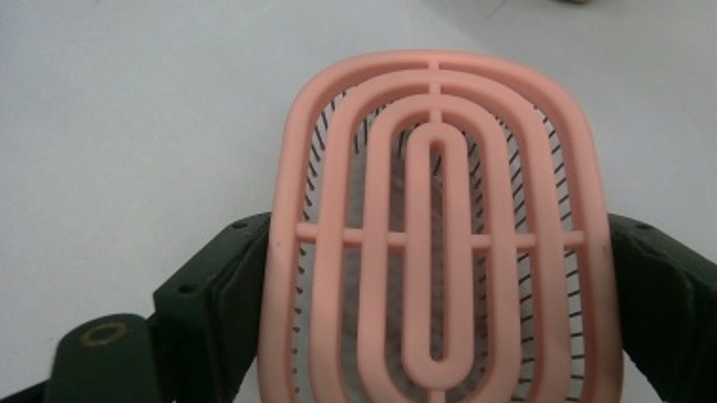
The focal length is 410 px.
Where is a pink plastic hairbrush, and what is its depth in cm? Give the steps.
Position in the image: (507, 320)
Endpoints: (269, 252), (610, 252)
Span in pixels = 610 − 269 = 341 px
Real span ≈ 6.6 cm
Distance from the camera = focal length × real span / span in pixels = 410 × 6.6 / 341 = 7.9 cm
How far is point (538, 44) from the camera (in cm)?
14.8
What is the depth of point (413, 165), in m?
0.09
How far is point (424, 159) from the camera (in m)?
0.09
